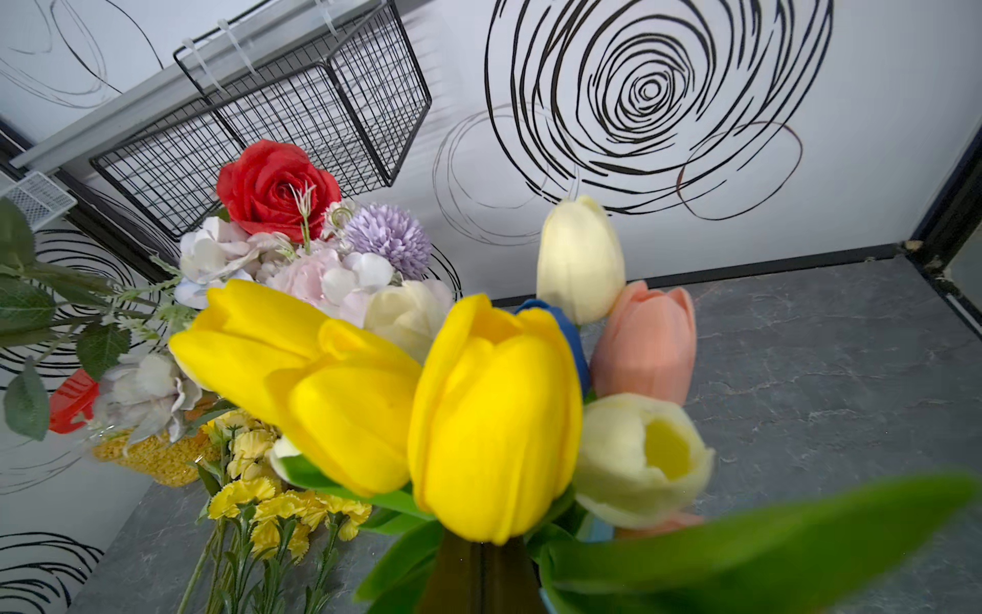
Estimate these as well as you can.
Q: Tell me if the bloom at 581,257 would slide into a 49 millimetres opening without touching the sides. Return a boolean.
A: True
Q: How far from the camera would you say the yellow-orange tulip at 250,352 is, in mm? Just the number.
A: 79
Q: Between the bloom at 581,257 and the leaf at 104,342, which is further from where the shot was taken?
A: leaf
